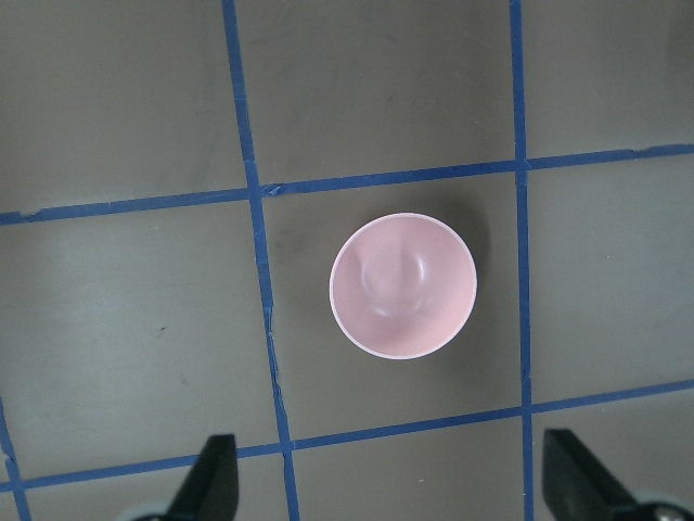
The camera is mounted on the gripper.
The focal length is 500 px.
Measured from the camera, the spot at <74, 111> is 39.1 cm away.
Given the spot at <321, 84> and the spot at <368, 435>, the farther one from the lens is the spot at <368, 435>.
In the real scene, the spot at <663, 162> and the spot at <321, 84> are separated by 31.5 cm, point to point.
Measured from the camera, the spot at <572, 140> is 44.1 cm away.
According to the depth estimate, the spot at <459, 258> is 40.6 cm from the camera.
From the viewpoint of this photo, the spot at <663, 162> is 45.4 cm away.
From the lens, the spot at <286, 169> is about 41.8 cm away.
